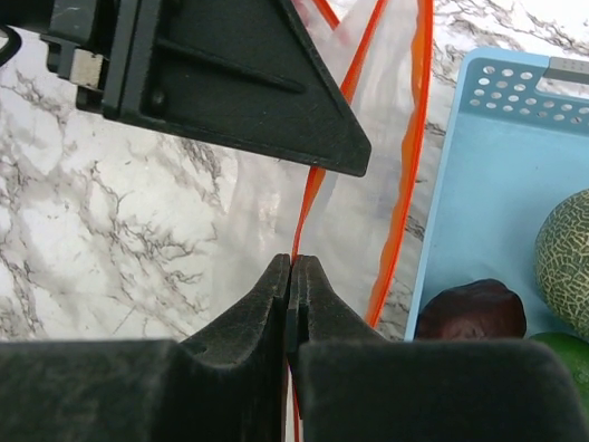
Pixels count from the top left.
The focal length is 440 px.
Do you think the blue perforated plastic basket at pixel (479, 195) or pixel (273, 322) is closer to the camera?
pixel (273, 322)

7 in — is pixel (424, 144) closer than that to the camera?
nope

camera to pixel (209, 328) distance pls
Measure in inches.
3.5

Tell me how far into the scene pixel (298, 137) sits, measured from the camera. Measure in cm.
14.5

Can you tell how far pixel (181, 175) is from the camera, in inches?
17.4

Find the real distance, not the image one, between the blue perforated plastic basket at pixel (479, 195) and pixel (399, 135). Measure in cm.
9.3

